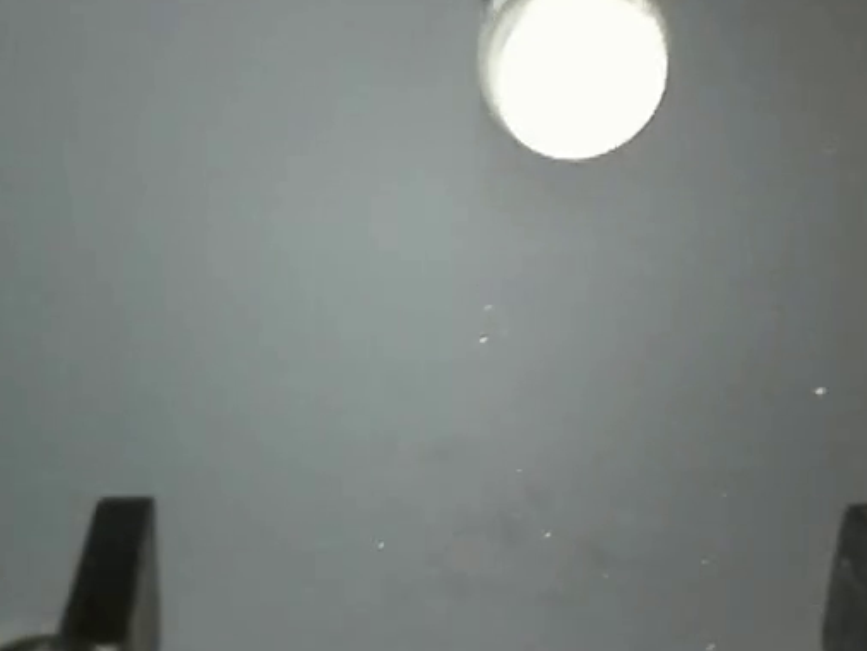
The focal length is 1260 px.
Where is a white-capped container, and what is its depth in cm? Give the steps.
Location: (576, 60)
Endpoints: (478, 51), (667, 51)
Span in pixels = 667 − 478 = 189 px
Actual span ≈ 4.8 cm
Depth = focal length × actual span ÷ span in pixels = 1260 × 4.8 ÷ 189 = 32.0 cm
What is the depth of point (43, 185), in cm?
46.4
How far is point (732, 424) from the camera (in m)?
0.464
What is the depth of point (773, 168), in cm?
42.5
